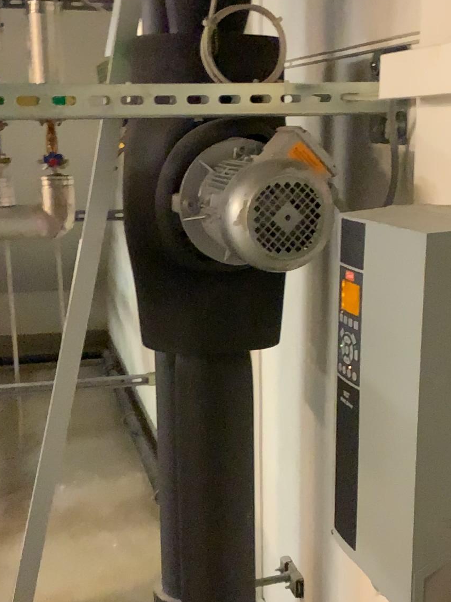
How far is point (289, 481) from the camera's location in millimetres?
2057

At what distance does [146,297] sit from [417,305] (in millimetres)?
763

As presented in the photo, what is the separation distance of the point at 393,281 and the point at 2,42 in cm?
329

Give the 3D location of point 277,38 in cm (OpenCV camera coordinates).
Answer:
(11, -57, 187)

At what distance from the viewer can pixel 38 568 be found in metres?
3.08

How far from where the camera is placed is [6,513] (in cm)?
362

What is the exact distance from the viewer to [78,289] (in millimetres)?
2327

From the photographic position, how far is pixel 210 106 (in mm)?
1346

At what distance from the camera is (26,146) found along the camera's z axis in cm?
468

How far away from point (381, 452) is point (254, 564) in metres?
1.35

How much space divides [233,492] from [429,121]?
83 cm

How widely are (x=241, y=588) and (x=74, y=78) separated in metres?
2.80

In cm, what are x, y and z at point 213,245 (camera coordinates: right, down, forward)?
(-2, -8, 120)

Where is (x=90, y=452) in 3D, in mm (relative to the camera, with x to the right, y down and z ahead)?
(-674, 761, 4240)

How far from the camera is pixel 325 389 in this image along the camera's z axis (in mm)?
1646

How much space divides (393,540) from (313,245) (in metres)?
0.75

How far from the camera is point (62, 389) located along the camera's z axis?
235 centimetres

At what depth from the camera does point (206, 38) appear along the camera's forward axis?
4.51 feet
